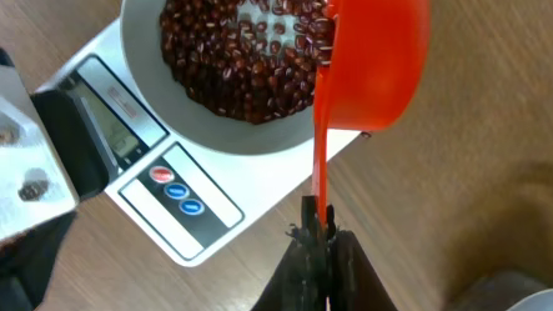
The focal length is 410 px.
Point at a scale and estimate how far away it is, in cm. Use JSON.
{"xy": [194, 191], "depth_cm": 26.5}
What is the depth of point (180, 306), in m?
0.293
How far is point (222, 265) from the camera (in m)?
0.293
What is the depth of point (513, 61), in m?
0.299
